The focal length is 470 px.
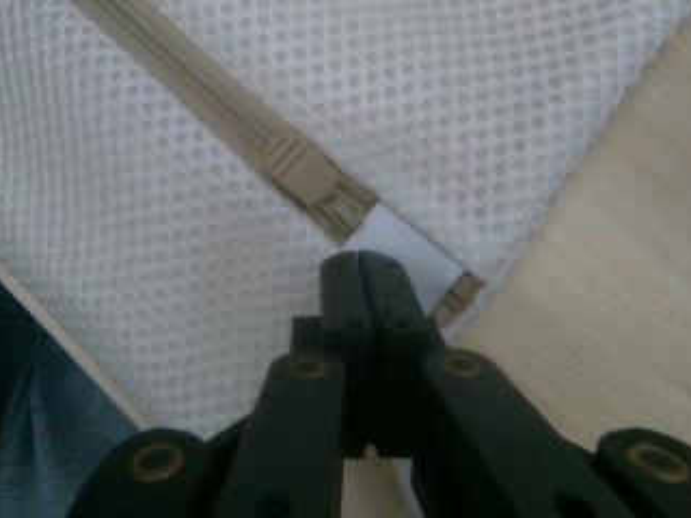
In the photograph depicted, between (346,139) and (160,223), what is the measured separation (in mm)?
52

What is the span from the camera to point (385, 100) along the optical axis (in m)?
0.114

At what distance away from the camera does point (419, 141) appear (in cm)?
11.3

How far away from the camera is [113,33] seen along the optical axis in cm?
12.1

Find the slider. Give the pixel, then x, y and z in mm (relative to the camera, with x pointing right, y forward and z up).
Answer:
(301, 173), at (-11, 116, 21)

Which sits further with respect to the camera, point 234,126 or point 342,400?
point 234,126

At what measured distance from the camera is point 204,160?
0.117 meters

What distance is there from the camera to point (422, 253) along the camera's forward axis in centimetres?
9.9

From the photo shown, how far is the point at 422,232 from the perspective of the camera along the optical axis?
101mm

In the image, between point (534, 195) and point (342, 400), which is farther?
point (534, 195)

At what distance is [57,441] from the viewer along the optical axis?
0.165m

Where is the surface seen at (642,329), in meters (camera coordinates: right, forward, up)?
(0.068, 0.111, -0.016)

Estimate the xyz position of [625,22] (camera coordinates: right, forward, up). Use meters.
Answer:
(0.063, 0.110, 0.054)

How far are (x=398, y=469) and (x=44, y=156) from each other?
0.120 meters

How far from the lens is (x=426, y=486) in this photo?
0.225 ft

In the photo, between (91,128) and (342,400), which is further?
(91,128)

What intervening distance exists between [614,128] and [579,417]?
0.222 feet

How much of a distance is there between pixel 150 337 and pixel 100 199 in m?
0.041
